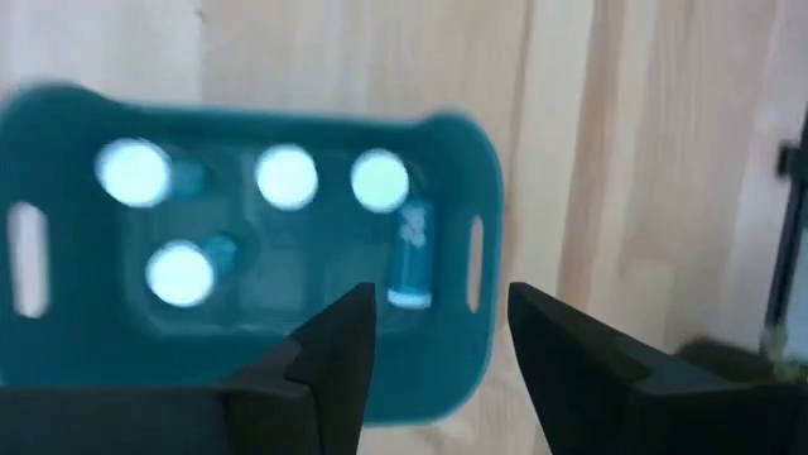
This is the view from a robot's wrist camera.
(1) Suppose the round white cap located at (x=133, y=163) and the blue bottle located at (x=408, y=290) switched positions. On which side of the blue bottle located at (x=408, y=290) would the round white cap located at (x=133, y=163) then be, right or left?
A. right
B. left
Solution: A.
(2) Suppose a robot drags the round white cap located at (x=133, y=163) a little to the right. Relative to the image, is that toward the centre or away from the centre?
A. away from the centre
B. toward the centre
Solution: B.
